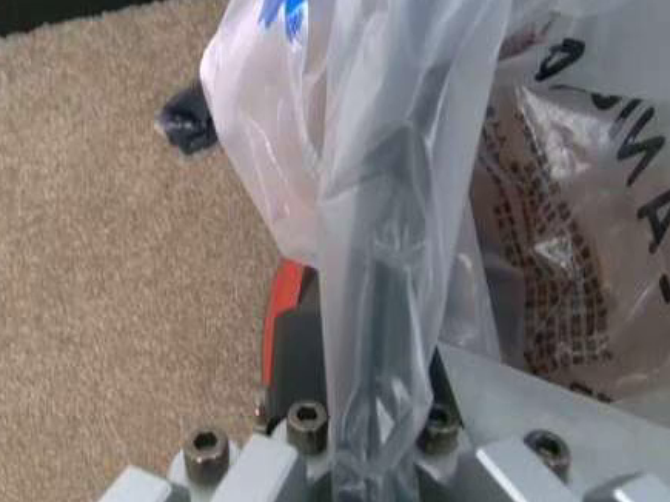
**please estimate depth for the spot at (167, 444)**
~36.4 centimetres

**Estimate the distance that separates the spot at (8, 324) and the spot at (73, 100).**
~14.4 centimetres

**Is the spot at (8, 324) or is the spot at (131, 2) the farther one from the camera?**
the spot at (131, 2)

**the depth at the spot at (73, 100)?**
~40.3 centimetres

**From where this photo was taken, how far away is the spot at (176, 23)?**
~43.1 centimetres

